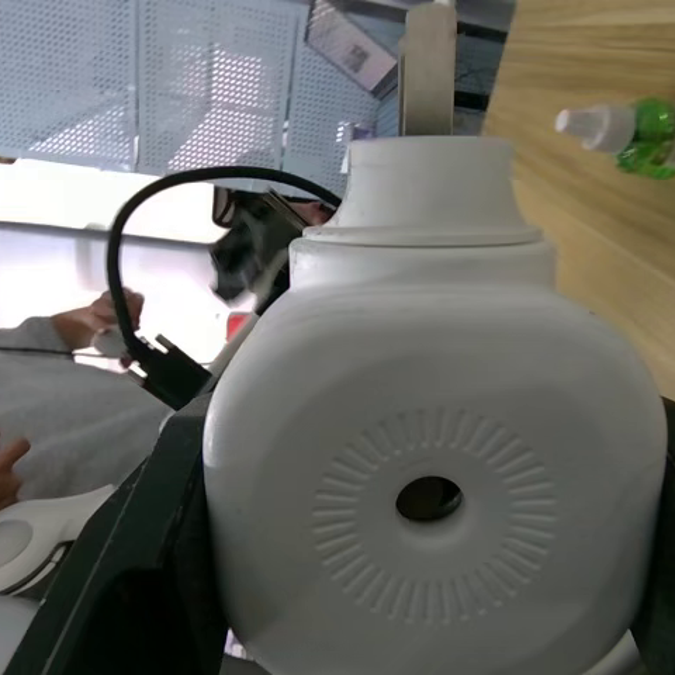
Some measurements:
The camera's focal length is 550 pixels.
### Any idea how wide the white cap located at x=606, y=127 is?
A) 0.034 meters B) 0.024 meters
B

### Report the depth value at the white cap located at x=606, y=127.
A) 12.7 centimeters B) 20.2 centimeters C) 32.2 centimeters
C

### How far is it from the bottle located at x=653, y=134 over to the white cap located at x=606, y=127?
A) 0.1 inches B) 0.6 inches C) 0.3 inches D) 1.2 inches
D

